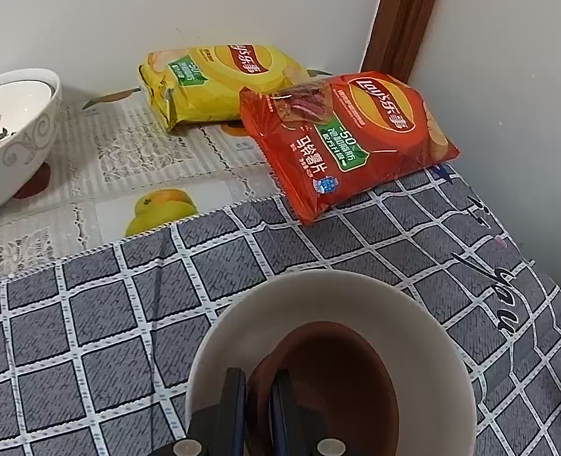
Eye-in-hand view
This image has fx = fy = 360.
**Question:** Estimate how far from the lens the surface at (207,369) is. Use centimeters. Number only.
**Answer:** 12.1

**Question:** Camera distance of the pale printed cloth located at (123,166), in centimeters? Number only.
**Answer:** 27.2

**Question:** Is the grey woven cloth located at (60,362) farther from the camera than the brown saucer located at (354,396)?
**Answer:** Yes

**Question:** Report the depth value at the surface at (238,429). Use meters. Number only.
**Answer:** 0.079

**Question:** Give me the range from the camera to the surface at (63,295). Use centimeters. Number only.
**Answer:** 18.2

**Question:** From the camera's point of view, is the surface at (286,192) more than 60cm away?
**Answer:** No

